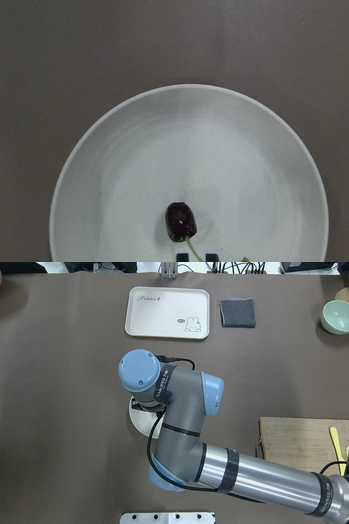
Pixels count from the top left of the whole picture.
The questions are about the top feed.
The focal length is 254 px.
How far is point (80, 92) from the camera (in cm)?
22.9
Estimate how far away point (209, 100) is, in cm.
20.5
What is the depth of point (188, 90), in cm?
19.9
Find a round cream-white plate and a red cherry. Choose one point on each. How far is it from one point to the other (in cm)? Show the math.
Round cream-white plate: pixel (136, 153), depth ≈ 21.8 cm
Red cherry: pixel (181, 221), depth ≈ 19.9 cm
Difference in the image plane ≈ 6.4 cm
Depth difference = 21.8 − 19.9 = 1.9 cm
Straight-line distance = √(difference in the image plane² + depth difference²) = √(6.4² + 1.9²) = 6.7 cm
